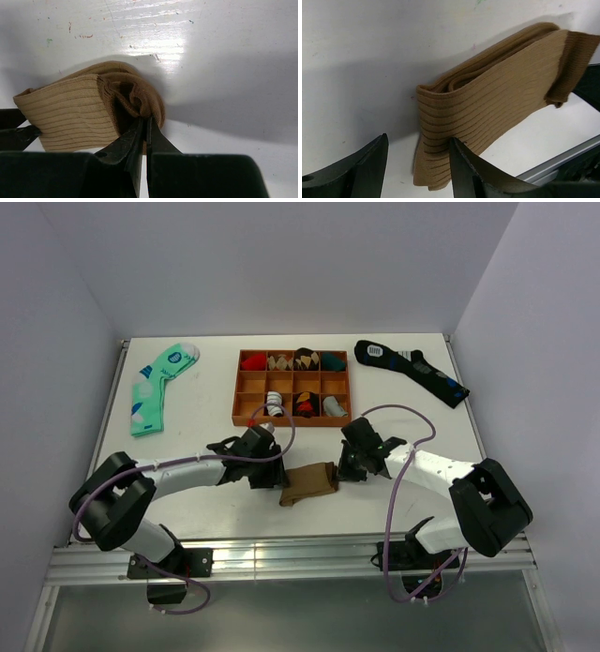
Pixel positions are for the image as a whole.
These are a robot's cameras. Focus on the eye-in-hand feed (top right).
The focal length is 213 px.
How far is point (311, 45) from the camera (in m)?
0.109
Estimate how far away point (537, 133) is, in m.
0.254
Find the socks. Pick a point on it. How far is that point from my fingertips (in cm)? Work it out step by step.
Where the fingertips would meet: at (417, 140), depth: about 14.9 cm
Socks: at (492, 114), depth: about 16.5 cm
Ahead = object depth - fingertip depth = 16.5 - 14.9 = 1.6 cm
Right of the fingertips: about 5.7 cm
Down from the fingertips: about -1.9 cm
Total distance = sqrt(ahead^2 + right^2 + down^2) = sqrt(1.6^2 + 5.7^2 + (-1.9)^2) = 6.2 cm
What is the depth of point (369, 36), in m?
0.119
